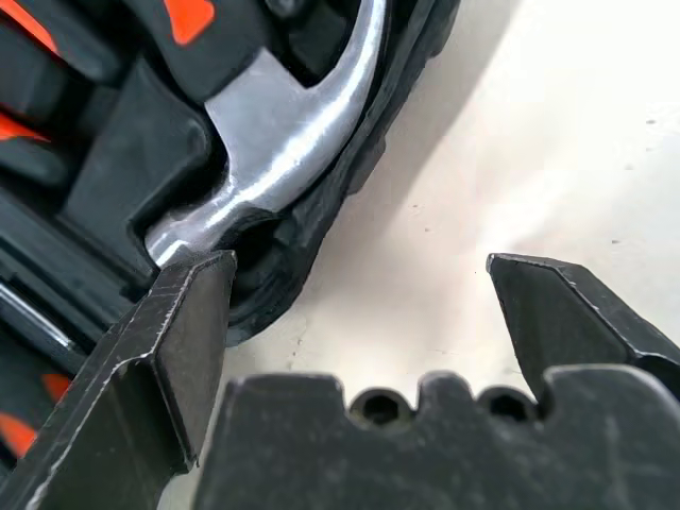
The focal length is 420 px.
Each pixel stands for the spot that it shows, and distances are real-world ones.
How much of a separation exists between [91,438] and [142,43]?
115 millimetres

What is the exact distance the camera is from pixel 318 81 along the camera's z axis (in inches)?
4.38

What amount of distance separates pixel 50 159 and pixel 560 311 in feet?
0.48

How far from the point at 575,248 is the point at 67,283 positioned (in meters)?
0.16

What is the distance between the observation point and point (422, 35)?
0.11m

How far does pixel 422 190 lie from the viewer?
12.8cm

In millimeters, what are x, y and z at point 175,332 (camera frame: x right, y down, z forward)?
(-25, 12, 66)

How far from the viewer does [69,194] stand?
0.13 metres

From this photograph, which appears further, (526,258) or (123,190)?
(123,190)

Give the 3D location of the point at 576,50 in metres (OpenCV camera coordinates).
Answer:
(0.069, -0.058, 0.117)

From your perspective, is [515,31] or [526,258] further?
[515,31]

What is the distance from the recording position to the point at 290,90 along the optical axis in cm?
11.2

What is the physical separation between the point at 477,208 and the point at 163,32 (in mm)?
104

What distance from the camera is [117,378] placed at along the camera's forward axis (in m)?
0.06

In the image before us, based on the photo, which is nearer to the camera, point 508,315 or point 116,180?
point 508,315

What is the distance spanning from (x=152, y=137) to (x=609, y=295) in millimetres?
118

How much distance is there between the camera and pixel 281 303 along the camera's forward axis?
12.8 centimetres

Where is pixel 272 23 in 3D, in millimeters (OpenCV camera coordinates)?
(-17, -63, 113)

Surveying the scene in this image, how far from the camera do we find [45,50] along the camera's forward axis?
125 mm

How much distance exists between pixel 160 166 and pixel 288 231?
0.133ft

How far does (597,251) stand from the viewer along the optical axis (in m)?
0.12
